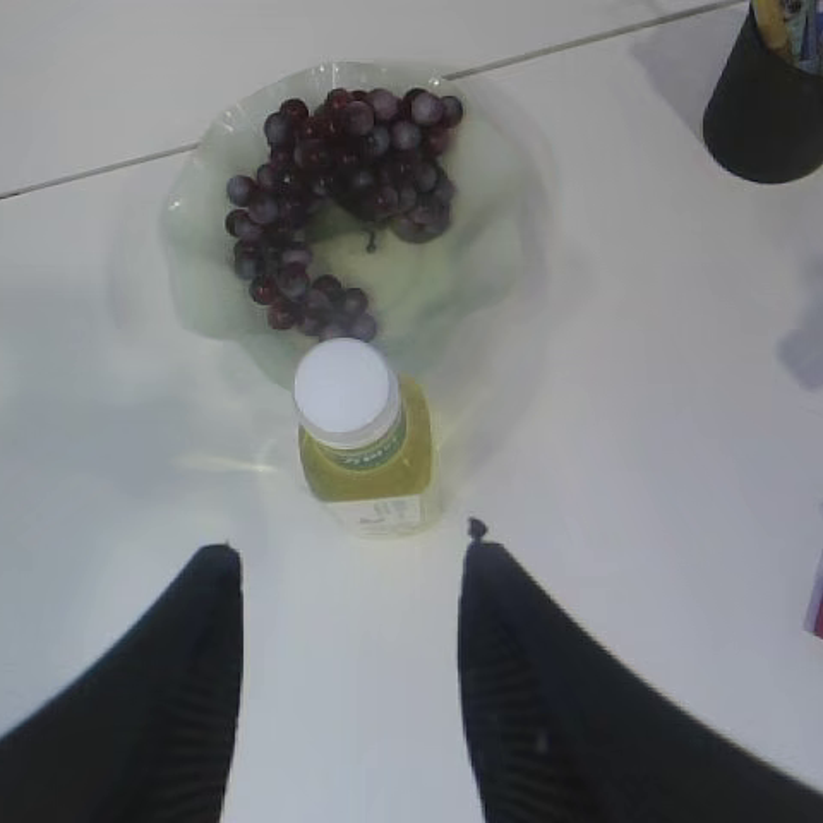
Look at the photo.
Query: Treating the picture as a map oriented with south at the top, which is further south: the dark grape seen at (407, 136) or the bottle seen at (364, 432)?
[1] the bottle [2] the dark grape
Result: 2
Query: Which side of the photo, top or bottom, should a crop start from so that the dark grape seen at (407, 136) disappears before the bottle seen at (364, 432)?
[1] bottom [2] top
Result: 2
